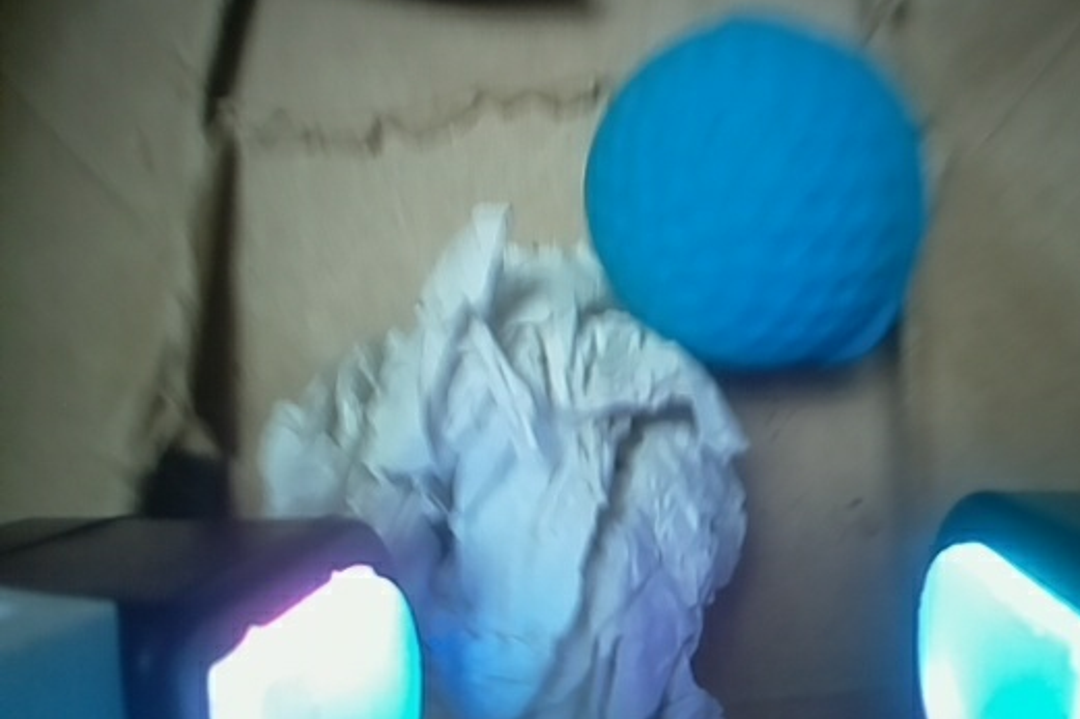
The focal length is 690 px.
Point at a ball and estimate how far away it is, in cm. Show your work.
Pixel: (757, 193)
Endpoints: (585, 191), (923, 191)
Span in the image = 923 − 585 = 338 px
True span ≈ 3.7 cm
Distance = focal length × true span / span in the image = 690 × 3.7 / 338 = 7.6 cm
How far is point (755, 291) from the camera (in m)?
0.071
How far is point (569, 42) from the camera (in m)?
0.103
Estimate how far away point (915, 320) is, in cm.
9.6
